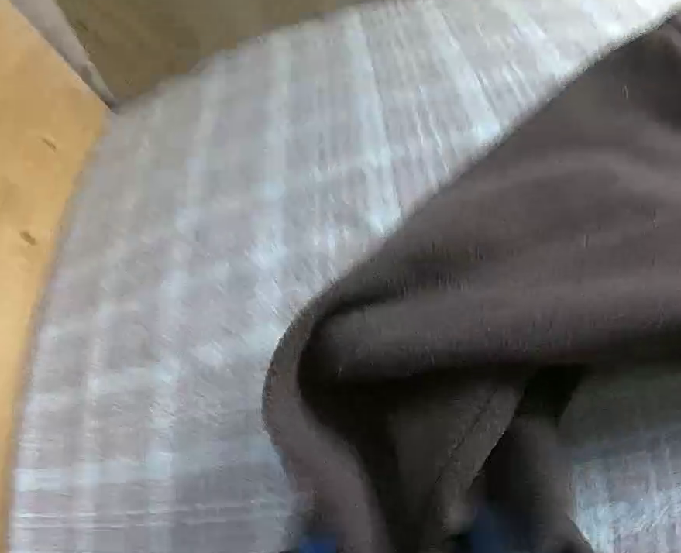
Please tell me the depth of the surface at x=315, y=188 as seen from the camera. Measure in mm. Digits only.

210

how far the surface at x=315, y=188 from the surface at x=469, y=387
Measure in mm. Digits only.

128

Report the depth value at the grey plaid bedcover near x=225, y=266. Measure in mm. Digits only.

204

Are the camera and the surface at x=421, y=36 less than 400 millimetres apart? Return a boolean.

True

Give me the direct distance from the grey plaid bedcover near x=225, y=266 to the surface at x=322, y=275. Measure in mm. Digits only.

49

